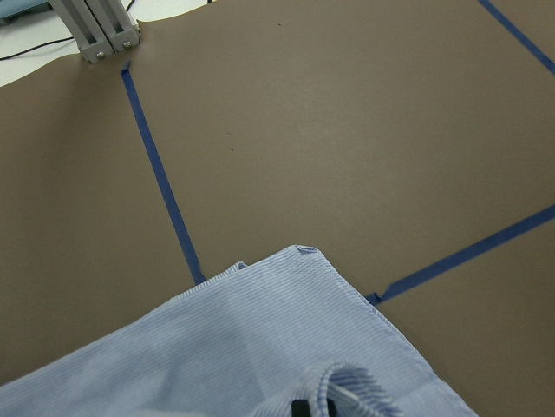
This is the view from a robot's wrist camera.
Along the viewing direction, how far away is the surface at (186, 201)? ~37.8 centimetres.
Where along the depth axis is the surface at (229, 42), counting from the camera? ~46.2 centimetres.
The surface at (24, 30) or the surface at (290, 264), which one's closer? The surface at (290, 264).
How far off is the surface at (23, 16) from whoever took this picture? ~68.4 centimetres.
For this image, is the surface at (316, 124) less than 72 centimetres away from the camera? Yes.
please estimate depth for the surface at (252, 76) ~43.5 centimetres.
